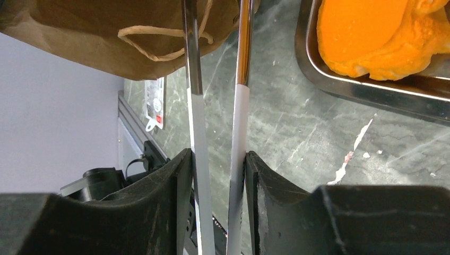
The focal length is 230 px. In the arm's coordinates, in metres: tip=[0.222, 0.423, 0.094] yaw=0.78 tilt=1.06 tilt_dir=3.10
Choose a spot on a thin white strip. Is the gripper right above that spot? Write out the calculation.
Thin white strip: at (242, 90)
Where the gripper would land: (296, 137)
Error right in the picture: about 0.019 m, after correcting for the viewing angle (in raw pixels, the point is left of the landing spot)
Error up in the picture: about 0.042 m
Picture right, in the arm's axes = (cos(yaw), sin(yaw)) = (cos(0.78), sin(0.78)) = (0.711, 0.703)
Picture up, in the arm's axes = (-sin(yaw), cos(yaw)) = (-0.703, 0.711)
Move = error right * picture right + error up * picture up = 0.019 * (0.711, 0.703) + 0.042 * (-0.703, 0.711) = (-0.016, 0.043) m
New position = tip + move = (0.222, 0.423) + (-0.016, 0.043) = (0.206, 0.466) m
Distance to move = sqrt((-0.016)^2 + 0.043^2) = 0.046 m
Lined up (within 0.02 m)? 0.046 >= 0.02, so no
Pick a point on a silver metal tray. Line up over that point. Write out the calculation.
Silver metal tray: at (416, 95)
Where the gripper would land: (296, 137)
Error right in the picture: about 0.082 m
Error up in the picture: about 0.039 m
Picture right, in the arm's axes = (cos(yaw), sin(yaw)) = (cos(0.78), sin(0.78)) = (0.711, 0.703)
Picture up, in the arm's axes = (-sin(yaw), cos(yaw)) = (-0.703, 0.711)
Move = error right * picture right + error up * picture up = 0.082 * (0.711, 0.703) + 0.039 * (-0.703, 0.711) = (0.031, 0.085) m
New position = tip + move = (0.222, 0.423) + (0.031, 0.085) = (0.253, 0.508) m
Distance to move = sqrt(0.031^2 + 0.085^2) = 0.090 m
Lined up before moving (within 0.02 m)? 0.090 >= 0.02, so no
